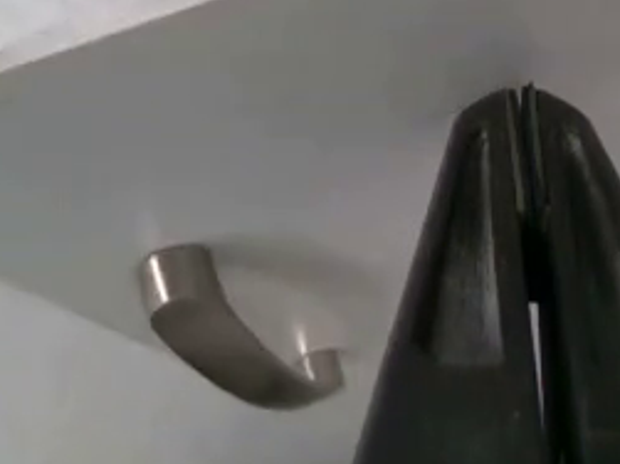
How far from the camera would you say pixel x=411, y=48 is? 0.119 metres
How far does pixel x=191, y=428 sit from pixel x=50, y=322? 0.226 metres
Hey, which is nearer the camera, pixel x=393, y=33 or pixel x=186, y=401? Pixel x=393, y=33
